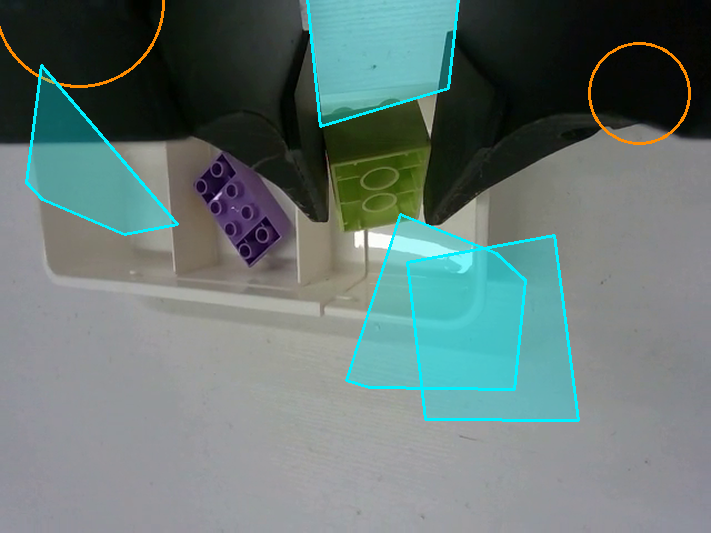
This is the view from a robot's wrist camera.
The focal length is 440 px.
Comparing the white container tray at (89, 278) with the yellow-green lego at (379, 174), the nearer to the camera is the yellow-green lego.
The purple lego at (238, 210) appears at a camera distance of 25 centimeters.
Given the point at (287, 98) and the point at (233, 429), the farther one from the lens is the point at (233, 429).
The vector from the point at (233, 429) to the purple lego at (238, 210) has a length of 17 centimeters.
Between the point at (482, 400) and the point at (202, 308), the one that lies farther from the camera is the point at (202, 308).
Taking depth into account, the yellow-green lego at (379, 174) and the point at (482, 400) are 16 centimeters apart.
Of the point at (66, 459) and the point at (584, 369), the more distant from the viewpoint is the point at (66, 459).
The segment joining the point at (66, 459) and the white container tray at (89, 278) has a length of 25 centimeters.
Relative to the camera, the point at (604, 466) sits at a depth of 22 centimeters.
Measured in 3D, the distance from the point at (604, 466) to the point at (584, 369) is 5 centimeters.
